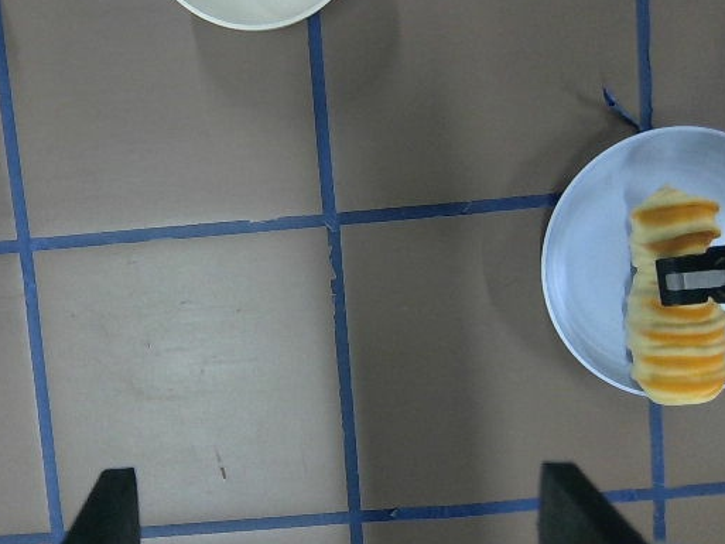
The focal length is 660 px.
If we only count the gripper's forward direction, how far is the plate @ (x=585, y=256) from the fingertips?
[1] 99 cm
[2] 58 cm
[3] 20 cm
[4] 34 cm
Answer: [4] 34 cm
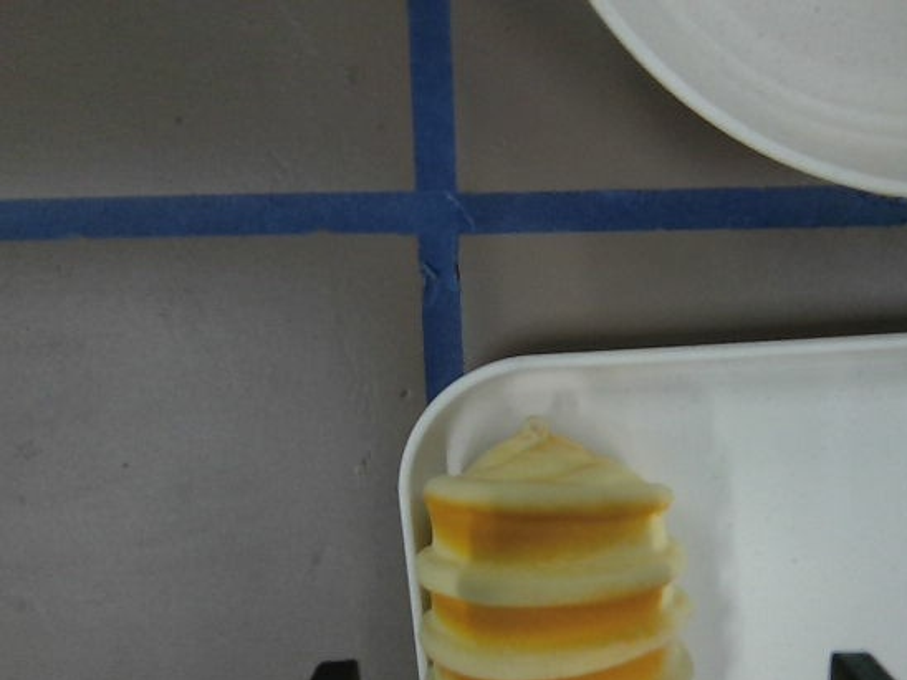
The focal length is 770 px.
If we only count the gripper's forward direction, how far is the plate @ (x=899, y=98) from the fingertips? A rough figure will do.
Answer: 3 cm.
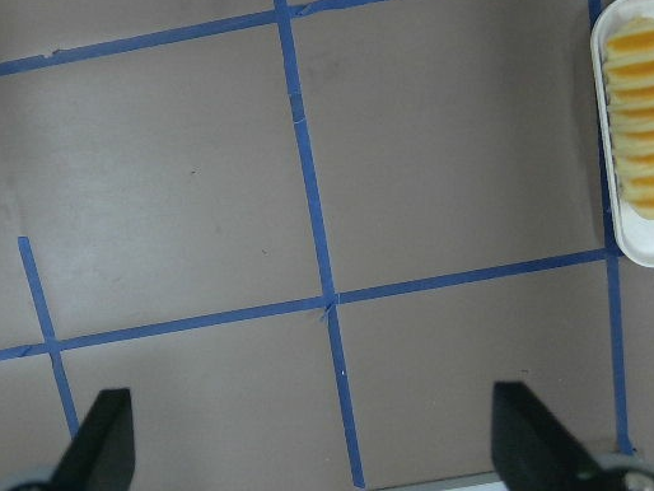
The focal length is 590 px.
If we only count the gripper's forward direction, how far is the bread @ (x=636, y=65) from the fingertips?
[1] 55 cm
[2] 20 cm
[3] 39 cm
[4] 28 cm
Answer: [4] 28 cm
